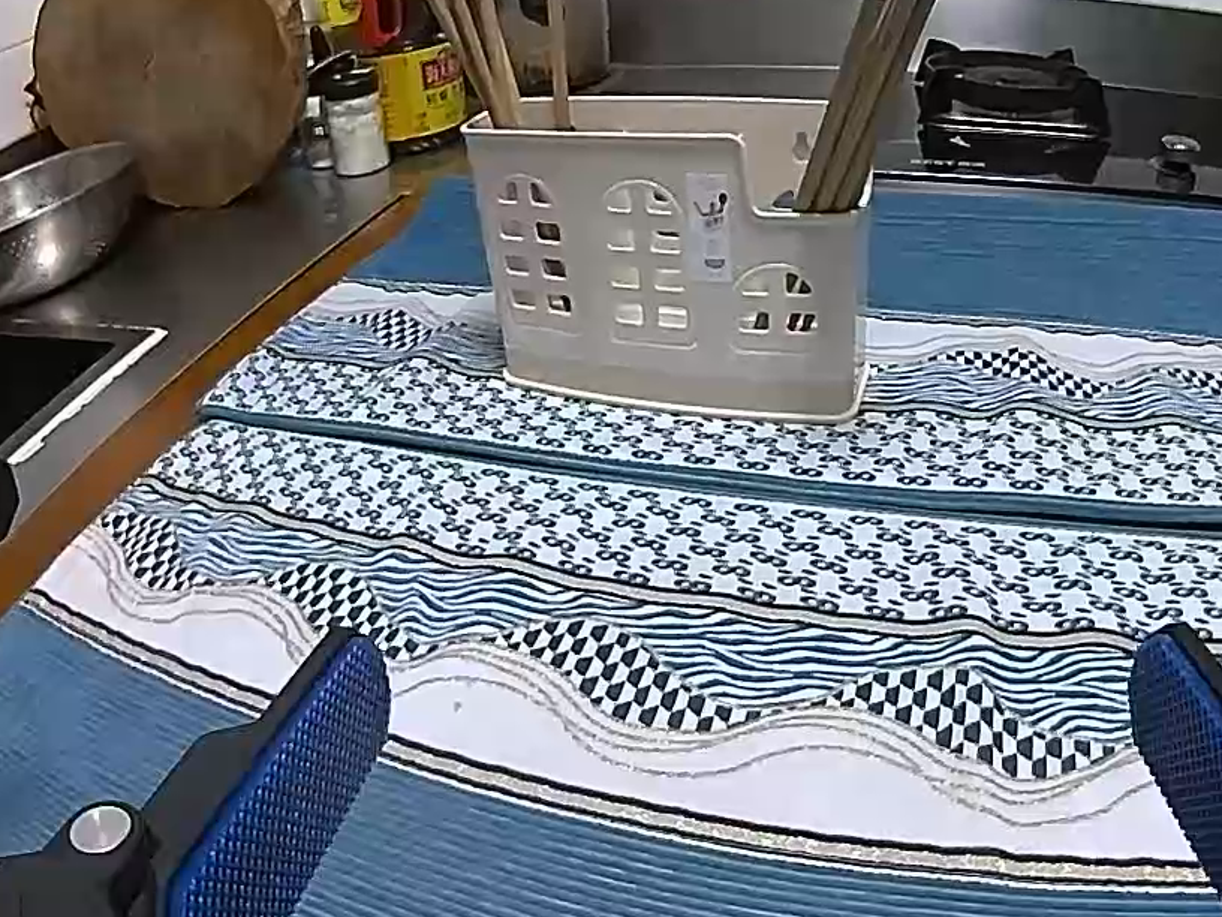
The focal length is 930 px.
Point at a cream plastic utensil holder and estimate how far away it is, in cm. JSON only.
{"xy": [650, 253], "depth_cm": 42.0}
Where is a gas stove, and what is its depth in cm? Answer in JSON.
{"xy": [999, 117], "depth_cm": 93.6}
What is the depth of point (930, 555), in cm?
36.8
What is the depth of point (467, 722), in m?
0.30
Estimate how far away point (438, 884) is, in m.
0.25
